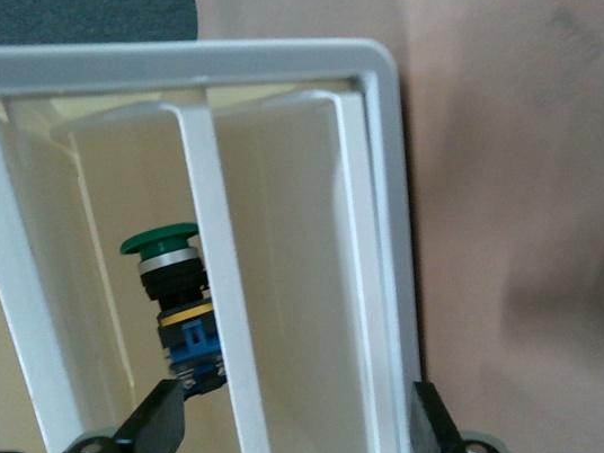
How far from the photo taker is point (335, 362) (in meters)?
0.253

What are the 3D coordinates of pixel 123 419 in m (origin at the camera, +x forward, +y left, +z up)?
(0.263, 0.108, -0.117)

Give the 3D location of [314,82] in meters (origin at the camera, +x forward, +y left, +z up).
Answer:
(0.185, -0.006, 0.060)

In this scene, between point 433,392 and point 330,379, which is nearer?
point 433,392

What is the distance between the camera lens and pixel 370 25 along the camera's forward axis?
8.34 inches

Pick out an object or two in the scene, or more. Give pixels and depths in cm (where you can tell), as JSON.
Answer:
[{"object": "drawer", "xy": [129, 307]}, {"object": "button", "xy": [175, 302], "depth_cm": 19.8}]

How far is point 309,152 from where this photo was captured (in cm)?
22.3

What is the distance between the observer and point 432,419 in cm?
12.0

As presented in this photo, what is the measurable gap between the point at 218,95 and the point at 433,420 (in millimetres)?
139

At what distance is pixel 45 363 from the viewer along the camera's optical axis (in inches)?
6.01

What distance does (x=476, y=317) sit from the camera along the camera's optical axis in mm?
176

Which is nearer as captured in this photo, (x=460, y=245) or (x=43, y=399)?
(x=43, y=399)

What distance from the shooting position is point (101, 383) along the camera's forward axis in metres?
0.224

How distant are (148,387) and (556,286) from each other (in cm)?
40.8

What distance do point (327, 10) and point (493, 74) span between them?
130mm

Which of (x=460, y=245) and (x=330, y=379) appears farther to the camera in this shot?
(x=330, y=379)

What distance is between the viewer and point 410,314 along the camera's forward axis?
21.0 centimetres

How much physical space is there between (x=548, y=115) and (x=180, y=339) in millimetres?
166
